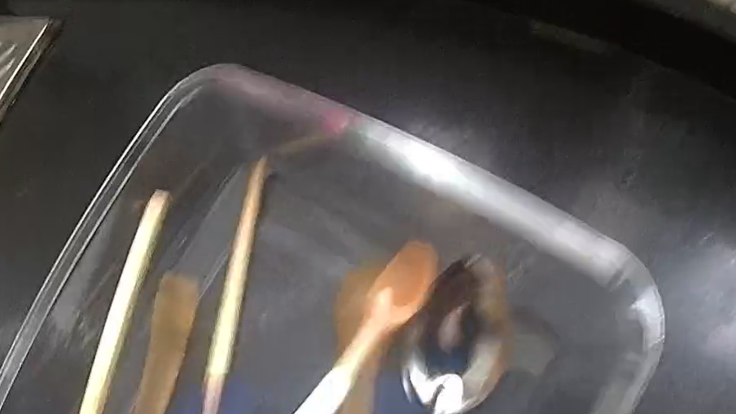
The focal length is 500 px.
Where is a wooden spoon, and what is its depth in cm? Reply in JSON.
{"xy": [398, 292], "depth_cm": 17.2}
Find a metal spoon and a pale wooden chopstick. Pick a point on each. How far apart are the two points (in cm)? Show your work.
Metal spoon: at (457, 340), depth ≈ 15.8 cm
Pale wooden chopstick: at (240, 255), depth ≈ 21.2 cm
Gap in the image plane ≈ 8.3 cm
Depth gap = 21.2 − 15.8 = 5.4 cm
Straight-line distance = √(gap in the image plane² + depth gap²) = √(8.3² + 5.4²) = 9.9 cm
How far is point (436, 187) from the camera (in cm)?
15.5
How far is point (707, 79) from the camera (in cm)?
16.2
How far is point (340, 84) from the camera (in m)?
0.227
